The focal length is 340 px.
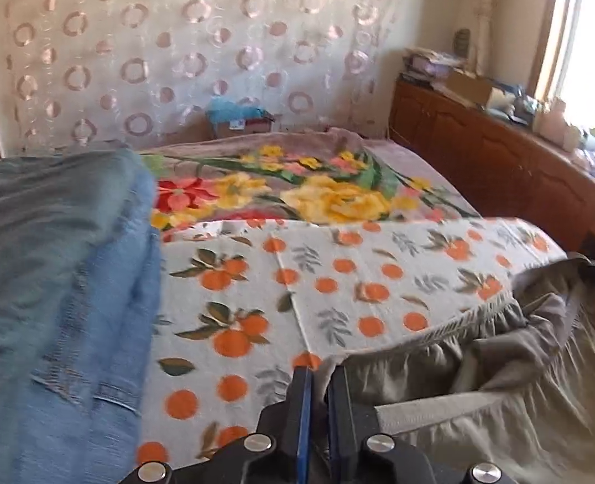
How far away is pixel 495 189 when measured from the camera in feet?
4.714

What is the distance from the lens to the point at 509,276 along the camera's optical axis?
0.320 metres

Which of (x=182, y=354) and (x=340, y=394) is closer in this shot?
(x=340, y=394)

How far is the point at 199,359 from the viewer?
0.704 ft

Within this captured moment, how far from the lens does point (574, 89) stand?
1264mm

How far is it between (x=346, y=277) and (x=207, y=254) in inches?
4.97

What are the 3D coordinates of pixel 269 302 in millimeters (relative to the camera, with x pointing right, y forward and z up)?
(-22, 263, -47)

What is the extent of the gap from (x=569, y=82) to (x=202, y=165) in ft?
6.254

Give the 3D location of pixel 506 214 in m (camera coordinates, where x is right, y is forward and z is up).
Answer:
(0.973, 1.398, 0.163)

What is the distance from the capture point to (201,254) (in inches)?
11.95

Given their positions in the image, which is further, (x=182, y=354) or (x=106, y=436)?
(x=182, y=354)

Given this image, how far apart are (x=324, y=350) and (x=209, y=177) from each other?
35.24 inches

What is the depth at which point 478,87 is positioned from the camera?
1491 mm

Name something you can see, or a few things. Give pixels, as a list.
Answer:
- grey-green pants (511,399)

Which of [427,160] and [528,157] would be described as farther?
[427,160]

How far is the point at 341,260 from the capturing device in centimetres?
31.3

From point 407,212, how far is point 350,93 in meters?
1.322

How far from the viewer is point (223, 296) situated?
26.4 cm
